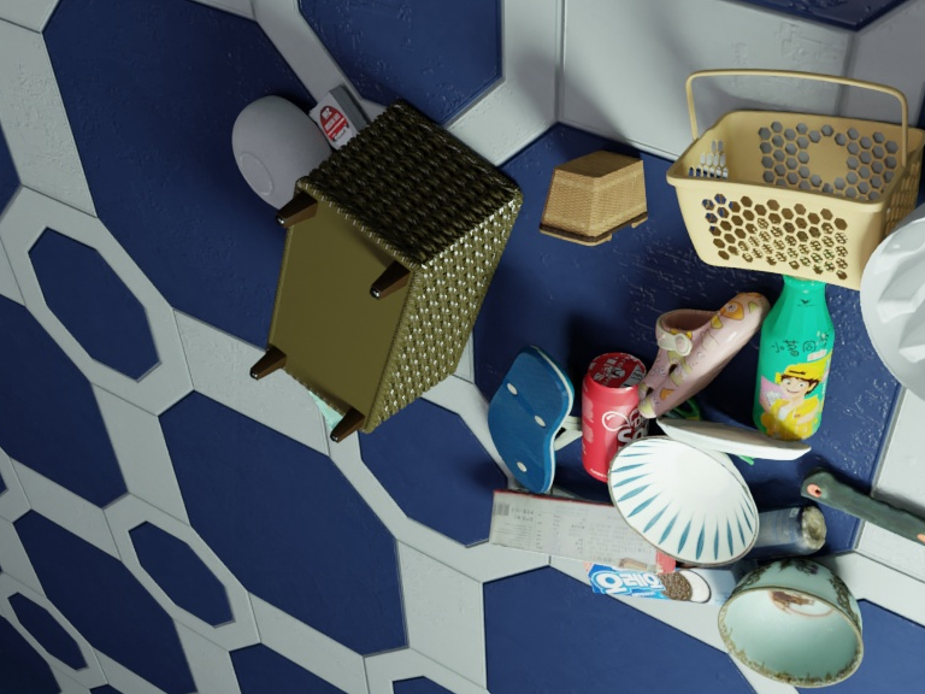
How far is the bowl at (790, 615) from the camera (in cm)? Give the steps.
Edges: (717, 623), (861, 623)
True span: about 16.0 cm
Span in pixels = 861 - 717 = 144 px
Focal length: about 1110 px
Distance from the camera = focal length * true span / span in pixels = 1110 * 16.0 / 144 = 123.3 cm
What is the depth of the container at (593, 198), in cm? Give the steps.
Edges: (542, 211), (647, 211)
True span: about 9.8 cm
Span in pixels = 647 - 542 = 105 px
Distance from the camera = focal length * true span / span in pixels = 1110 * 9.8 / 105 = 103.6 cm
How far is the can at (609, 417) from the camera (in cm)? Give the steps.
Edges: (608, 352), (606, 482)
True span: about 14.5 cm
Span in pixels = sqrt((608 - 606)^2 + (482 - 352)^2) = 130 px
Distance from the camera = focal length * true span / span in pixels = 1110 * 14.5 / 130 = 123.8 cm
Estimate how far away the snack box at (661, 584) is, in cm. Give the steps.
Edges: (588, 570), (755, 567)
True span: about 20.4 cm
Span in pixels = sqrt((755 - 588)^2 + (570 - 567)^2) = 167 px
Distance from the camera = focal length * true span / span in pixels = 1110 * 20.4 / 167 = 135.6 cm
